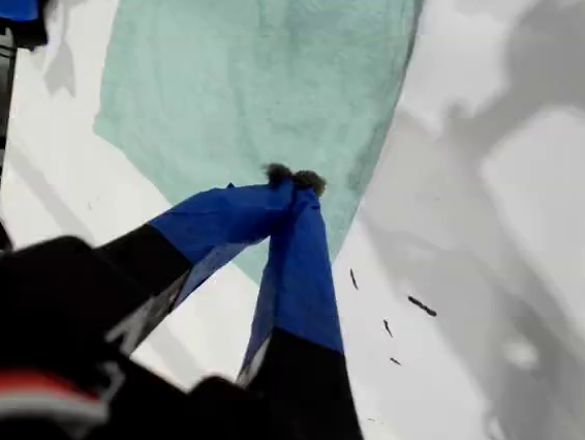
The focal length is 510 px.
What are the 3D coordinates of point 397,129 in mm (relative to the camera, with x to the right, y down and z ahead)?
(55, -47, 266)

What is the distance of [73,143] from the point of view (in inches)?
19.38

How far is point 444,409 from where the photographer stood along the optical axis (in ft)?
0.870

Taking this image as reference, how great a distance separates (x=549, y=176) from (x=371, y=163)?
0.088 metres

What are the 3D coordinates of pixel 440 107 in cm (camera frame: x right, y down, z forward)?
(7.2, -5.5, 25.0)

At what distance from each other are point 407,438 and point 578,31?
214mm

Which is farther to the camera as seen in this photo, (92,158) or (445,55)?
(92,158)

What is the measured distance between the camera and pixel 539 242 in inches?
9.00

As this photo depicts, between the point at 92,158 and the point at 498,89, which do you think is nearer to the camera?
the point at 498,89

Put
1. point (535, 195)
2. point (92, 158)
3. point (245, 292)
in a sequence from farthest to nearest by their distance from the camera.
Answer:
1. point (92, 158)
2. point (245, 292)
3. point (535, 195)

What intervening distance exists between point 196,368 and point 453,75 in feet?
0.918

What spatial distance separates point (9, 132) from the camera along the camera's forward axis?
589mm

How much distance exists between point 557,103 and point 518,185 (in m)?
0.038

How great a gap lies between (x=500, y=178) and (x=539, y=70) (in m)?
0.048

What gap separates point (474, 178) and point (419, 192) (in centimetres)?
2.9

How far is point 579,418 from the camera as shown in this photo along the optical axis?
8.89 inches

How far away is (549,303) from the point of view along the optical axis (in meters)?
0.229

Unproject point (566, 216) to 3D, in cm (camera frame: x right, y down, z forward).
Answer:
(11.6, -0.1, 22.0)

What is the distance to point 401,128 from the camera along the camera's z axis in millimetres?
265

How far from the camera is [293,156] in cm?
31.1

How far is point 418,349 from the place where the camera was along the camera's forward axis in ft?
0.891

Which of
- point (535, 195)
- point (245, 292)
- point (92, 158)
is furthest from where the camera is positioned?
point (92, 158)

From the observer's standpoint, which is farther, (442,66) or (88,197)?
(88,197)
